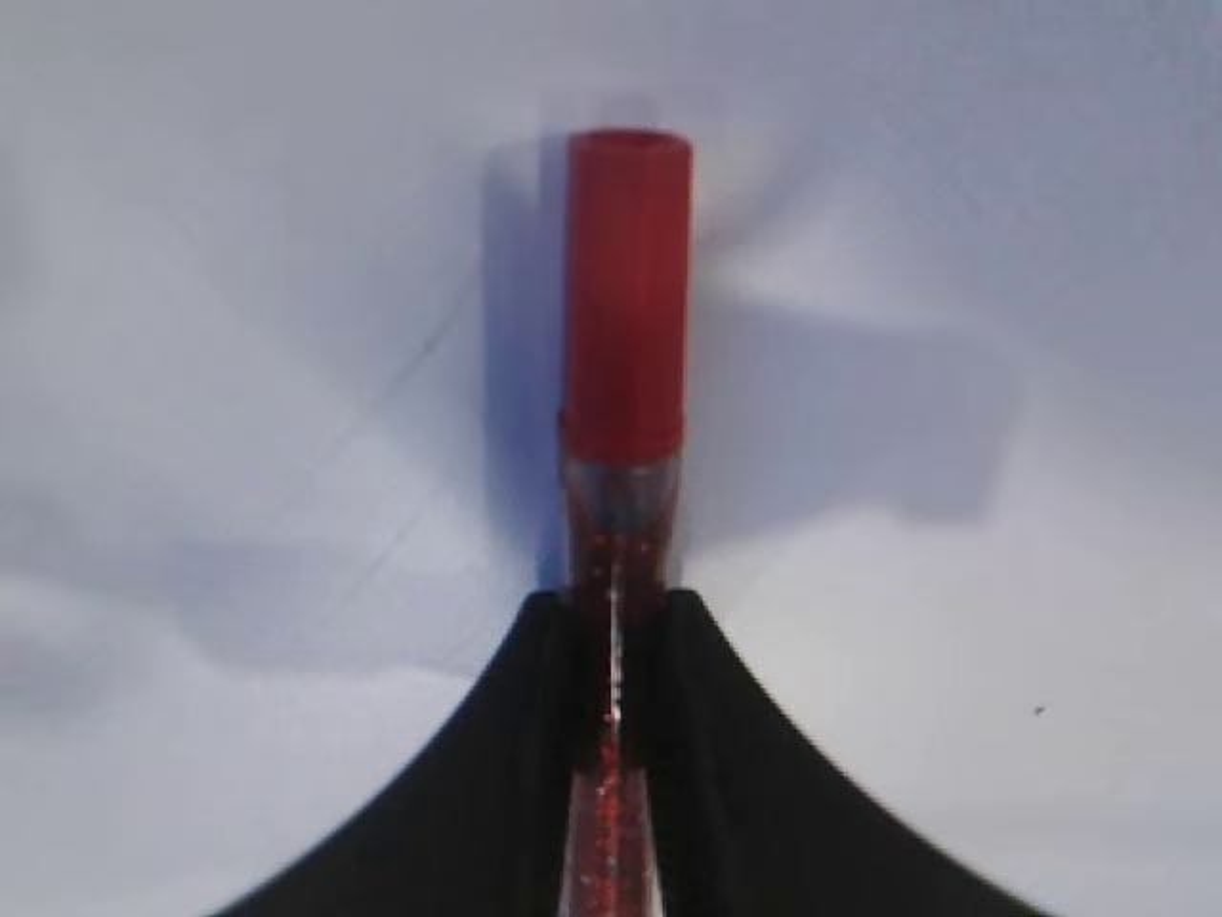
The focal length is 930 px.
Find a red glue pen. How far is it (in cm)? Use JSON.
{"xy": [631, 176], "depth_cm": 8.9}
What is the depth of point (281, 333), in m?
0.11
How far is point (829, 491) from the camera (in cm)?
11.7
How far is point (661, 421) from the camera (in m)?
0.10
